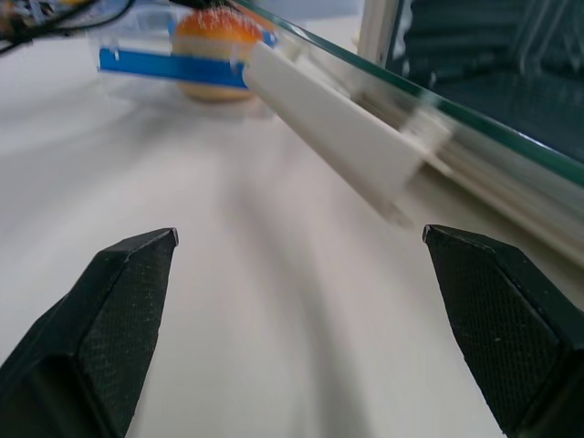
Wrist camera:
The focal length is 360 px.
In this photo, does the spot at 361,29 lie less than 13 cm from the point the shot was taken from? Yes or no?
no
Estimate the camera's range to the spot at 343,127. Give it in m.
I'd say 0.137 m.
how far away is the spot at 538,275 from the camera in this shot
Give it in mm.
About 67 mm.
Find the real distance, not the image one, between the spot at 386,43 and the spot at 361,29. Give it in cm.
Just about 2.4 cm.
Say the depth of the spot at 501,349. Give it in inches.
About 2.7 in from the camera.
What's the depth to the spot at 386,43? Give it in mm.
Its depth is about 287 mm.
